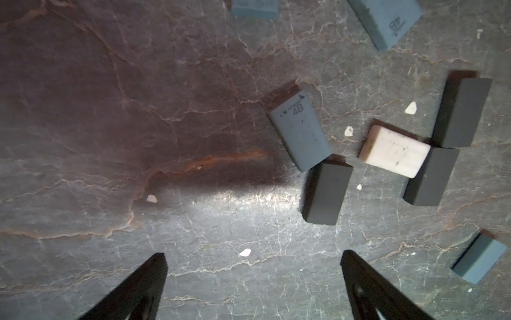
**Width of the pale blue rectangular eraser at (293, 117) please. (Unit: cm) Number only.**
2.5

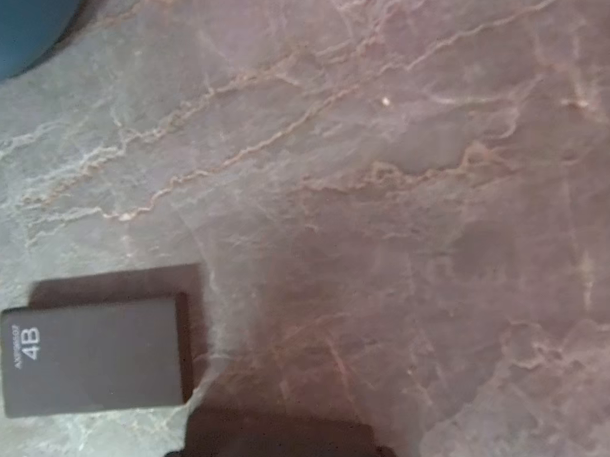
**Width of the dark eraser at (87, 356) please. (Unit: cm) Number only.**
2.4

